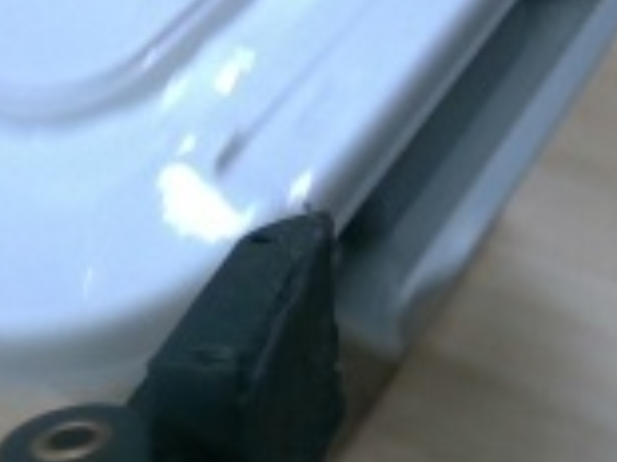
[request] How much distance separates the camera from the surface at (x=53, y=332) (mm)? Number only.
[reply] 121
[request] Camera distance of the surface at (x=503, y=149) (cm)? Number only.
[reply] 15.0
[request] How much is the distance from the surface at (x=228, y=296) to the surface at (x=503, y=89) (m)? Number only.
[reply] 0.093
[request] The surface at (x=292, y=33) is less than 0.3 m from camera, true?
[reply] yes
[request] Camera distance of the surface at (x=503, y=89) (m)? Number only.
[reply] 0.158
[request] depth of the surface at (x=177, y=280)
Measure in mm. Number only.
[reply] 104
